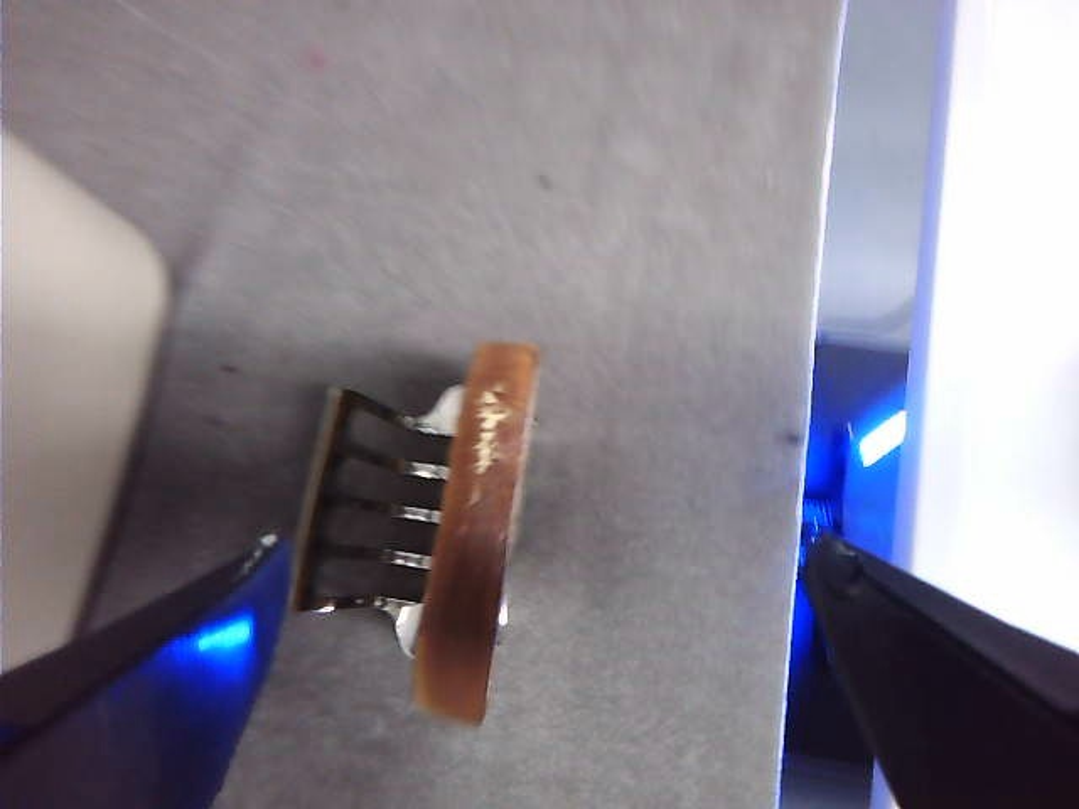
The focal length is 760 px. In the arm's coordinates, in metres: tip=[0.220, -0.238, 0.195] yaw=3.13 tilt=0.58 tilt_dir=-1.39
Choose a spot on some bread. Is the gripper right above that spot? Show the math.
Bread: at (483, 521)
Where the gripper would land: (609, 565)
Error right in the picture ~ -0.022 m
Error up in the picture ~ 0.010 m
Picture right, in the arm's axes = (cos(yaw), sin(yaw)) = (cos(3.13), sin(3.13)) = (-1.000, 0.012)
Picture up, in the arm's axes = (-sin(yaw), cos(yaw)) = (-0.012, -1.000)
Move = error right * picture right + error up * picture up = -0.022 * (-1.000, 0.012) + 0.010 * (-0.012, -1.000) = (0.022, -0.010) m
New position = tip + move = (0.220, -0.238) + (0.022, -0.010) = (0.242, -0.248) m
Length of the move = sqrt(0.022**2 + (-0.010)**2) = 0.024 m
Lined up (within 0.02 m)? 0.024 >= 0.02, so no
